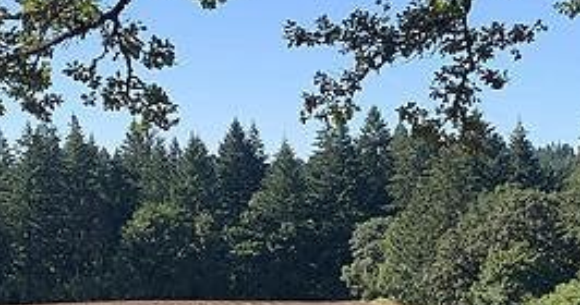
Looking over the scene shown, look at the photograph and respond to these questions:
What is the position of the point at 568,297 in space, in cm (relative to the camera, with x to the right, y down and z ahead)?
(1590, 834, 6223)

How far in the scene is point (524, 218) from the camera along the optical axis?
7770cm

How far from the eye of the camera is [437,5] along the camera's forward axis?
10.3 m

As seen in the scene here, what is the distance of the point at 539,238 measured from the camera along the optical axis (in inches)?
3023

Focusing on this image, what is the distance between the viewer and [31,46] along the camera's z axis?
31.7 ft

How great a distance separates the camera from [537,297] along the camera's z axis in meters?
71.2

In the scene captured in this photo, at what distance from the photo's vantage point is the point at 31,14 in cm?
960

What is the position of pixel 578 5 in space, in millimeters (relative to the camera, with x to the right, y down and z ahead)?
(3327, -1696, 12658)

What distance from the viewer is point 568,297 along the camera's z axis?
62.2 metres

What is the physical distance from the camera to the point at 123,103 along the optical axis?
10.7 metres

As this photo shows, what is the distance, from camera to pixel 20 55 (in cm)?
955

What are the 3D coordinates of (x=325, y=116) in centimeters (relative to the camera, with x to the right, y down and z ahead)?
(38, -38, 1150)
